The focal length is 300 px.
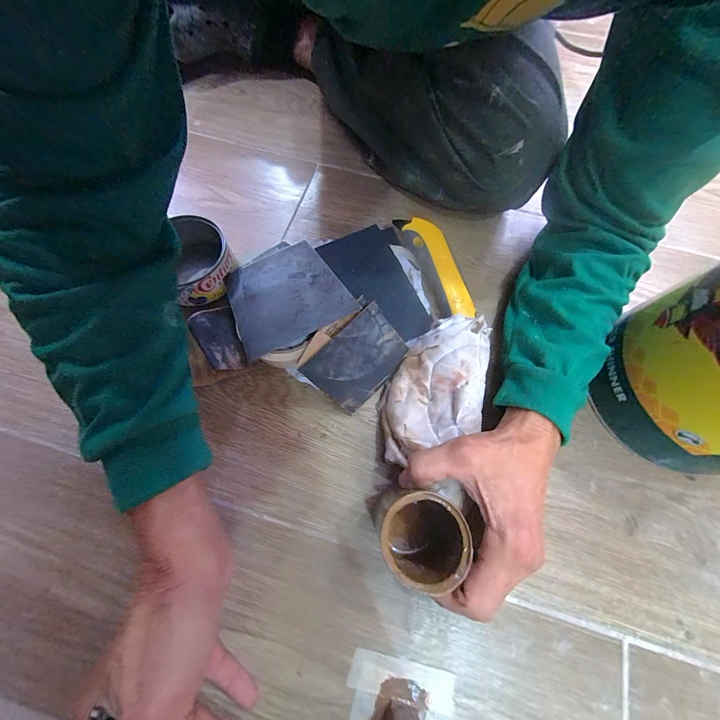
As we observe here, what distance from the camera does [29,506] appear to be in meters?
0.25

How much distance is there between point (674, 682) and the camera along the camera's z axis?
0.756 feet

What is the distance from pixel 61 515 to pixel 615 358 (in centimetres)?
49.6

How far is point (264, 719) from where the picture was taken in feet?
0.70

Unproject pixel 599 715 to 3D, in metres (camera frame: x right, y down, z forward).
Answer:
(0.174, 0.259, 0.220)

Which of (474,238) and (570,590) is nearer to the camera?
(570,590)

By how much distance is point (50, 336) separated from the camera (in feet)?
0.58

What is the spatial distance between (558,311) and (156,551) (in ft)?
1.13

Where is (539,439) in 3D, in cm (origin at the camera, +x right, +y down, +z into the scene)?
(13.4, 5.9, 22.5)

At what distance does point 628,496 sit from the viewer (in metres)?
0.27

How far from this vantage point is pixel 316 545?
253 mm

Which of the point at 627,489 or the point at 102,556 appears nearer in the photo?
the point at 102,556

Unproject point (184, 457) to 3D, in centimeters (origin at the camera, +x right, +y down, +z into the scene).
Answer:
(-11.6, 6.5, 20.0)

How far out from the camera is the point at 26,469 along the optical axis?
0.26 metres

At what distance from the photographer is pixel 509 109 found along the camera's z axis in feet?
0.85

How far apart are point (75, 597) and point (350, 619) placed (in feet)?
0.71

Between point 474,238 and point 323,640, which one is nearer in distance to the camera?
point 323,640

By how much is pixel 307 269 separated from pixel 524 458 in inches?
9.71

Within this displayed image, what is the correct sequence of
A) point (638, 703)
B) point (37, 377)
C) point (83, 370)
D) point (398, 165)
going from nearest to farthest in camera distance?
point (83, 370)
point (638, 703)
point (37, 377)
point (398, 165)

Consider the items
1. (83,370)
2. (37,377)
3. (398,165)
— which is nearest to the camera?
(83,370)

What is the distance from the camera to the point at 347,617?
239 mm

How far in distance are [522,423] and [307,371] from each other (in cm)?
17.5

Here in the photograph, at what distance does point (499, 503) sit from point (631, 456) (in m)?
0.18
